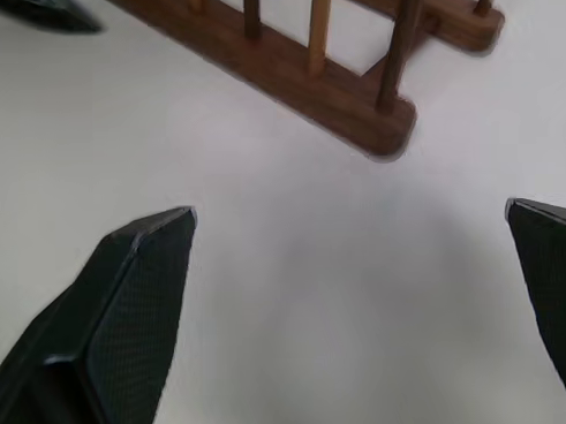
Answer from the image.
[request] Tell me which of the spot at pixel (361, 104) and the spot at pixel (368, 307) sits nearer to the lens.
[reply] The spot at pixel (368, 307)
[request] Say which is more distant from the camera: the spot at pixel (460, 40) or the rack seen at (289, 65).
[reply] The spot at pixel (460, 40)
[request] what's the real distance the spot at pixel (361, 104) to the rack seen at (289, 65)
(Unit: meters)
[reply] 0.041 meters
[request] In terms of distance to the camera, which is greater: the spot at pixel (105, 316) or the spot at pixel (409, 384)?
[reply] The spot at pixel (409, 384)
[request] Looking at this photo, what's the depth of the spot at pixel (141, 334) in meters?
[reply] 0.074 meters
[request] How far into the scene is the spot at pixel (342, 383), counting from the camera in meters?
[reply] 0.142 meters
